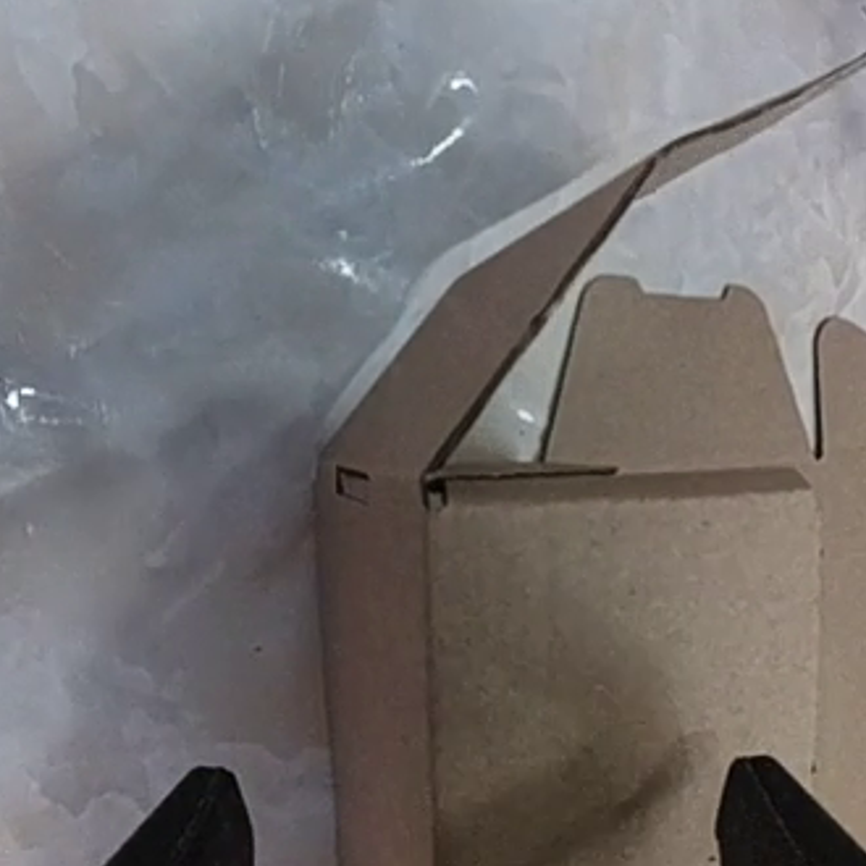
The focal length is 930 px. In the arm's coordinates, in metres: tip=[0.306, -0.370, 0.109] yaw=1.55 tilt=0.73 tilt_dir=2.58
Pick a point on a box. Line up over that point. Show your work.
Box: at (568, 633)
Where the gripper would land: (481, 806)
Offset right in the picture ≈ 0.007 m
Offset up in the picture ≈ 0.020 m
Picture right, in the arm's axes = (cos(yaw), sin(yaw)) = (cos(1.55), sin(1.55)) = (0.021, 1.000)
Picture up, in the arm's axes = (-sin(yaw), cos(yaw)) = (-1.000, 0.021)
Move = offset right * picture right + offset up * picture up = 0.007 * (0.021, 1.000) + 0.020 * (-1.000, 0.021) = (-0.020, 0.007) m
Goal = tip + move = (0.306, -0.370) + (-0.020, 0.007) = (0.286, -0.363) m
Length of the move = sqrt((-0.020)^2 + 0.007^2) = 0.021 m
Lined up before moving (within 0.02 m)? 0.021 >= 0.02, so no
